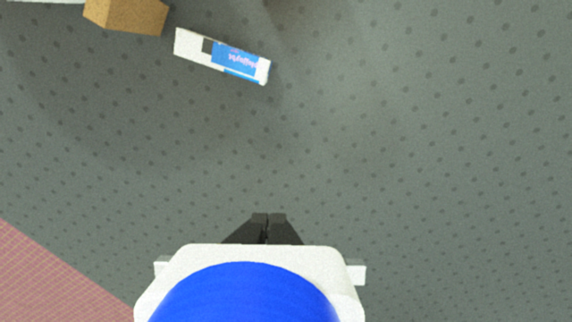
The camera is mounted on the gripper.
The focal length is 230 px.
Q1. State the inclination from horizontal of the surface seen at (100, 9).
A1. 1 degree

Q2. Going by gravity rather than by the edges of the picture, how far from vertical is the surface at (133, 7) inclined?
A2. 0 degrees

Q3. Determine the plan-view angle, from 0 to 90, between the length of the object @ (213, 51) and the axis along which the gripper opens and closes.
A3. 17 degrees

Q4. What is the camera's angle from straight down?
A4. 25 degrees

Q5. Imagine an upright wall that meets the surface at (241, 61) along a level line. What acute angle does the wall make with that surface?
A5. 90 degrees

